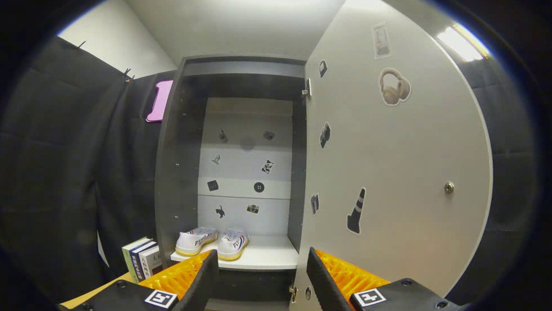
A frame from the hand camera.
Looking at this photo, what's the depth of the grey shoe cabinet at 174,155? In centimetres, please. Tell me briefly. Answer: In camera coordinates, the grey shoe cabinet at 174,155 has a depth of 44.6 centimetres.
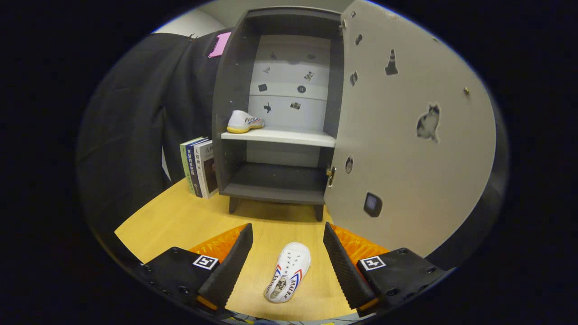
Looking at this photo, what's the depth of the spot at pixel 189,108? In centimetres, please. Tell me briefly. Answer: In camera coordinates, the spot at pixel 189,108 has a depth of 49.2 centimetres.
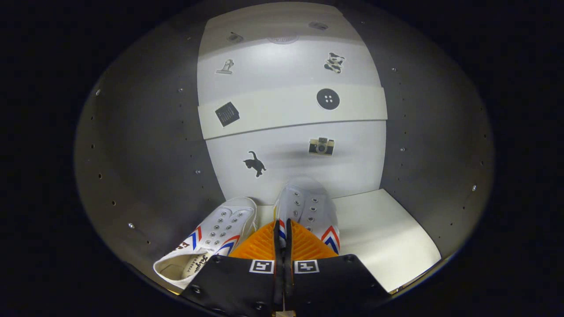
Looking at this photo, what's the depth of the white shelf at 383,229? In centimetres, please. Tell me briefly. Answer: In camera coordinates, the white shelf at 383,229 has a depth of 16.4 centimetres.
